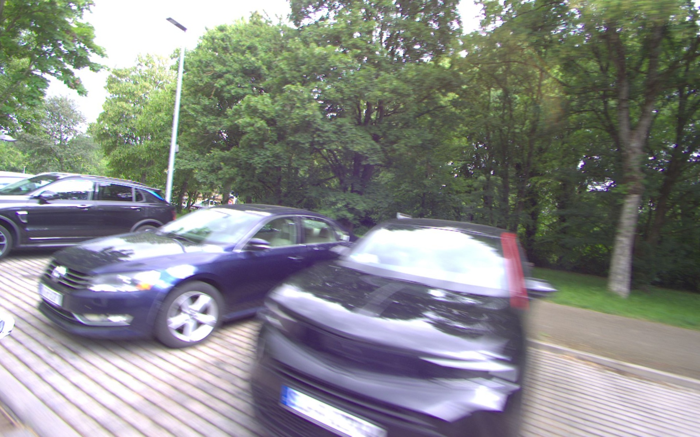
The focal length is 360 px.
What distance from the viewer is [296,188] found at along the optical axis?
1952cm

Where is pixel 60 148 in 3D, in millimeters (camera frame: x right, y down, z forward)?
(-22907, -6036, 28347)

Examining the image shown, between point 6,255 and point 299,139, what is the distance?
849cm

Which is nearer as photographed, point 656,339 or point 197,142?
point 656,339

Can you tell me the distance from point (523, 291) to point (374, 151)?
1131 centimetres

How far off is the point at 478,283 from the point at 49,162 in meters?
36.5

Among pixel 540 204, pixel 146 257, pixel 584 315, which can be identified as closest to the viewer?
pixel 146 257

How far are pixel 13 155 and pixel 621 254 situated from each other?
7582cm

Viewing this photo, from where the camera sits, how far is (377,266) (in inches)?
119

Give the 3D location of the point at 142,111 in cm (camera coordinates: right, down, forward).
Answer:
(-1815, -976, 3114)

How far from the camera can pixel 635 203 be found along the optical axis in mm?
10046

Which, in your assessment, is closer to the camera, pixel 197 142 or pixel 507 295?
pixel 507 295

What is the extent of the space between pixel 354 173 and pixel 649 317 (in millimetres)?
12335

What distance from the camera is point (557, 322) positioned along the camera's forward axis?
6.09m

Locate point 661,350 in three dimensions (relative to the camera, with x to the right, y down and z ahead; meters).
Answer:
(4.42, 1.68, 5.12)

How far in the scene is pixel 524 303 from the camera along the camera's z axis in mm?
2629

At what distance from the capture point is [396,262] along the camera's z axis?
13.6ft

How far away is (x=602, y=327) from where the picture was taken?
6.08 meters

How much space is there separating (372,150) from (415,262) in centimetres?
997

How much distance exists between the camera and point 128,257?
11.4 ft

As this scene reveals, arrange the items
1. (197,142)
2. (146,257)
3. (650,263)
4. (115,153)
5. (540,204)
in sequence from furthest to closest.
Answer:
(115,153) > (540,204) > (197,142) > (650,263) > (146,257)

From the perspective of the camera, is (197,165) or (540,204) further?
(540,204)

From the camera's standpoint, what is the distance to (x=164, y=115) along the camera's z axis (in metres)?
26.3
